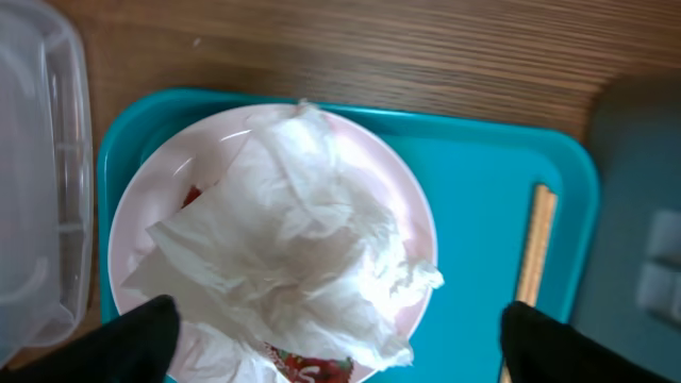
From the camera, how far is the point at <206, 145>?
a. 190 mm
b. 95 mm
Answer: a
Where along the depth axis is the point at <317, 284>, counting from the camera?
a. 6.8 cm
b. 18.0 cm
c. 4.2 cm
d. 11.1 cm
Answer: b
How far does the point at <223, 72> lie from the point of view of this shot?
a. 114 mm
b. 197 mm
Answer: b
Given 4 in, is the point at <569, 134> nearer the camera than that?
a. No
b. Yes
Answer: a
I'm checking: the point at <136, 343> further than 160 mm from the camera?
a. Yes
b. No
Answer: b
